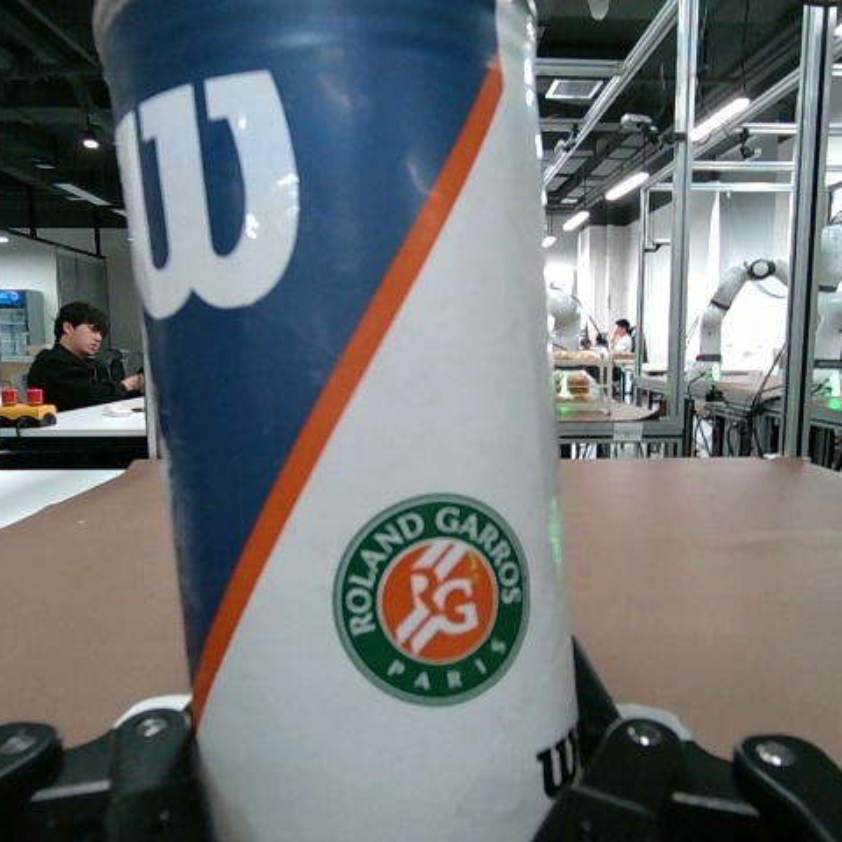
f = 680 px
Question: What's the planar correction from the current tool axis to the can at pixel <330, 158>? A rough figure will do.
Answer: It needs 6mm to the left and 104mm up.

Question: Depth estimate for the can at pixel <330, 158>, please. A rough figure will do.
Answer: 89mm or so.

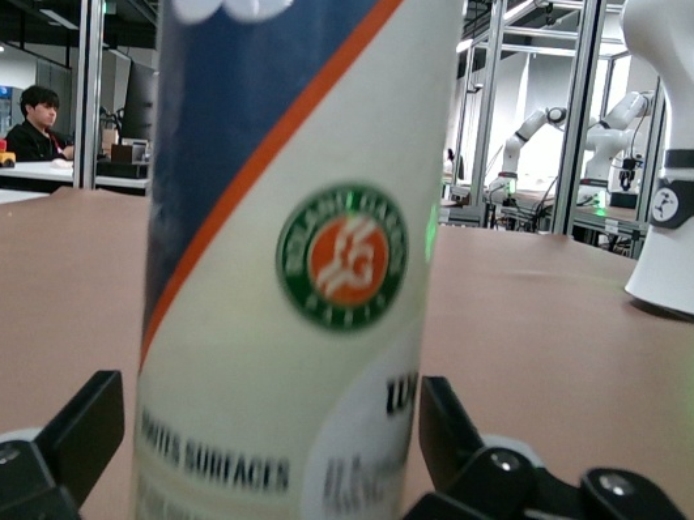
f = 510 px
Question: What's the planar correction from the current tool axis to the can at pixel <313, 4>? A rough figure will do.
Answer: It needs 12mm to the right and 105mm up.

Question: Depth estimate for the can at pixel <313, 4>, please. A rough figure will do.
Answer: 90mm or so.

